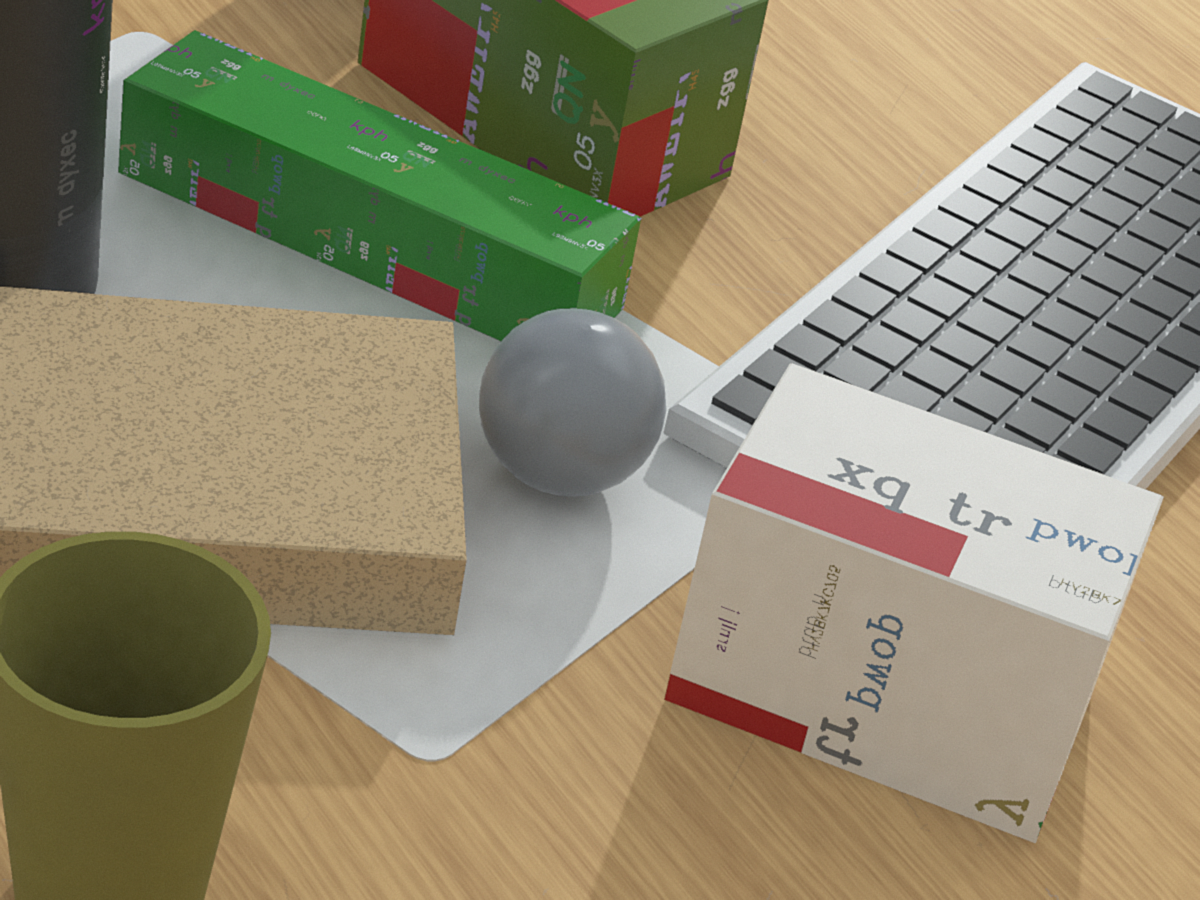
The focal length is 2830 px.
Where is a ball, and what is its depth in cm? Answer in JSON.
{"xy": [572, 402], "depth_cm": 82.6}
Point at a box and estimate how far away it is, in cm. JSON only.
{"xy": [369, 190], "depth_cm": 91.2}
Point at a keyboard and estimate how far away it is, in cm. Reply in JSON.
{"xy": [1016, 294], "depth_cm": 95.7}
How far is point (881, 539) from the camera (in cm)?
74.8
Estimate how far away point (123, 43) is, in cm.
102.5
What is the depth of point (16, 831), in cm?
67.5
